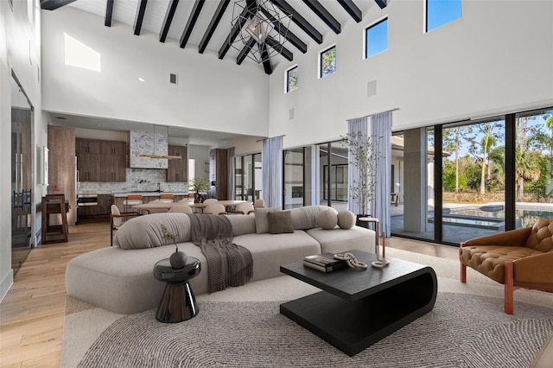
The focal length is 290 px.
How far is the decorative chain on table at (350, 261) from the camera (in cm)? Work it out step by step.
Edge pixels: (338, 253), (365, 269)
Physical span: about 28.0 cm
Span in pixels = sqrt((365 - 338)^2 + (269 - 253)^2) = 31 px
Distance = focal length * physical span / span in pixels = 290 * 28.0 / 31 = 261.9 cm
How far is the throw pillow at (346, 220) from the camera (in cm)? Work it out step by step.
Edge pixels: (346, 210), (346, 229)
Physical span: about 30.5 cm
Span in pixels = 229 - 210 = 19 px
Distance = focal length * physical span / span in pixels = 290 * 30.5 / 19 = 465.5 cm
